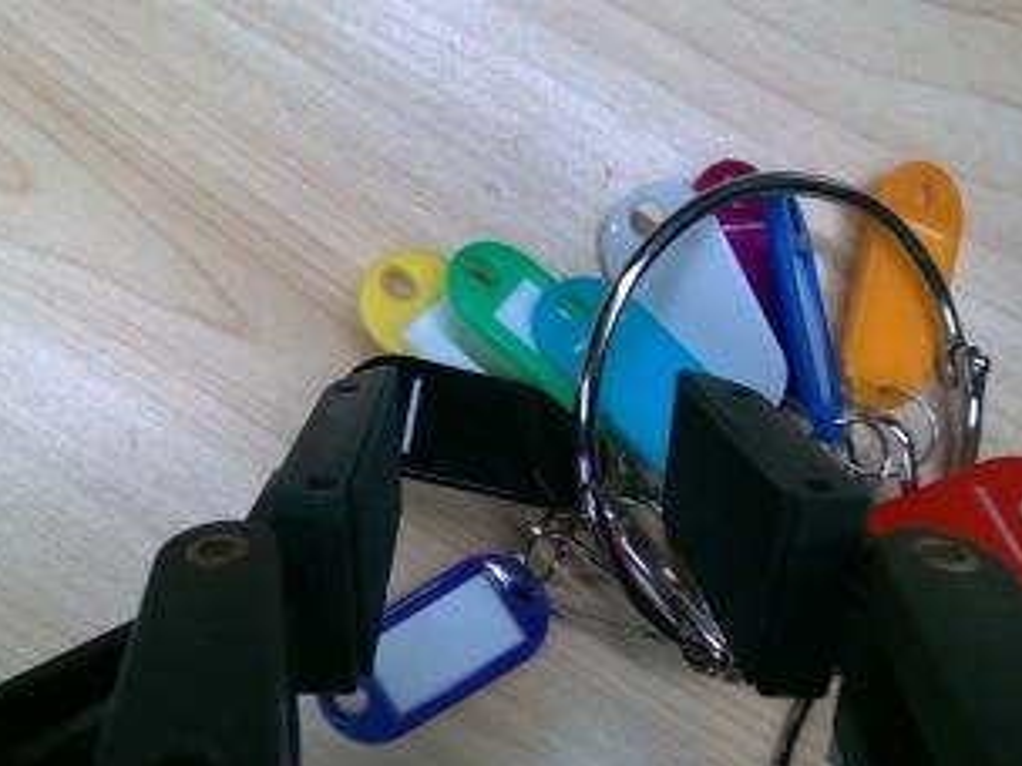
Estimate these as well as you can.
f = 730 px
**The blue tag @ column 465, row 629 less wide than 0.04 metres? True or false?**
True.

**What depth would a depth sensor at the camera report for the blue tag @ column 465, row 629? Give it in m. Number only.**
0.134

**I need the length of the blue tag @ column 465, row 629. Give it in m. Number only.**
0.048

